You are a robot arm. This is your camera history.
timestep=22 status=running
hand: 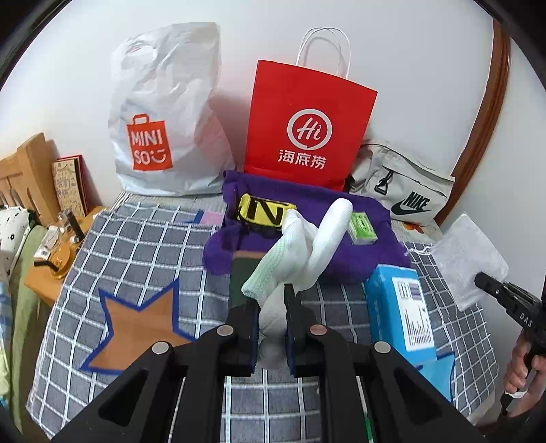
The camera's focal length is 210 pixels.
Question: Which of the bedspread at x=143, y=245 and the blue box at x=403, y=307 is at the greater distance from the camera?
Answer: bedspread

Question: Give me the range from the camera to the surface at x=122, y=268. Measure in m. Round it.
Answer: 0.26

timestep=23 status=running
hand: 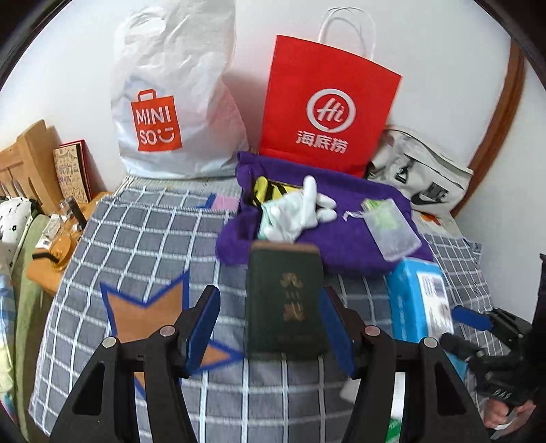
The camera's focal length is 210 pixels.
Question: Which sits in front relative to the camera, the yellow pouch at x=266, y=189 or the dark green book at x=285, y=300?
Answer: dark green book

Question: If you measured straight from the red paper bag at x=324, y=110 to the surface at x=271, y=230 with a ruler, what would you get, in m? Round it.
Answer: 0.23

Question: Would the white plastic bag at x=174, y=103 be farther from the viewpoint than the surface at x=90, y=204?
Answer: No.

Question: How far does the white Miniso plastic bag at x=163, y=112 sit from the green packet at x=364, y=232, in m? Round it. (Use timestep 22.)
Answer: 0.40

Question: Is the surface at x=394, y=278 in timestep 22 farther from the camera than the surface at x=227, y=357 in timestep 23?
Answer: Yes.

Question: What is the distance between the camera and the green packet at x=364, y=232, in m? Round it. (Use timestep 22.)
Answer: 0.37

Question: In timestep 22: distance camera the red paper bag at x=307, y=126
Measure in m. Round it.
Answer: 0.34

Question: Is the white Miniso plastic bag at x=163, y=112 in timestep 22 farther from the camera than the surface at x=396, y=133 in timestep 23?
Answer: No.

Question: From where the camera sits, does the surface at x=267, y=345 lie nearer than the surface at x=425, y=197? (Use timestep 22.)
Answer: Yes.

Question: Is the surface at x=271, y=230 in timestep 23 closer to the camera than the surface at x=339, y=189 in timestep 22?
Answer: Yes.

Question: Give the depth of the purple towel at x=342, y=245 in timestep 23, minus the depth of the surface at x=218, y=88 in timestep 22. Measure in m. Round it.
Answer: -0.06

